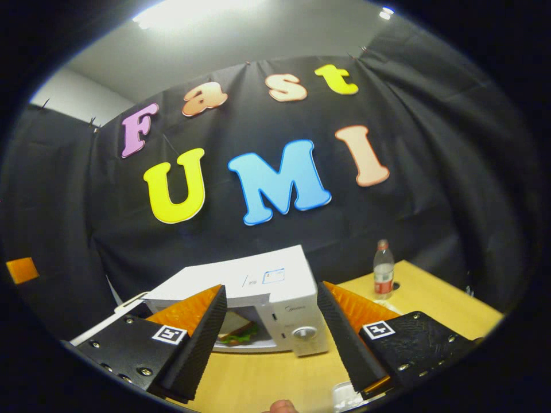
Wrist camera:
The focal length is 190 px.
From the viewpoint of this photo, the microwave at (266,280) is 14 in away.
Of the two, the plastic bottle at (383,269) and the spot at pixel (332,217), the farther is the spot at pixel (332,217).
From where the picture was taken, the sandwich at (237,334) is about 14 in away.
Of the spot at pixel (243,125) and the spot at pixel (246,278), the one sitting further away is the spot at pixel (243,125).
Seen from the camera, the spot at pixel (378,312) lies at a depth of 3 in.
From the lens, the spot at pixel (181,323) is about 3 in away.
The image puts the spot at pixel (307,152) at a depth of 27 in.
Measured from the camera, the spot at pixel (278,202) is 27 in away.
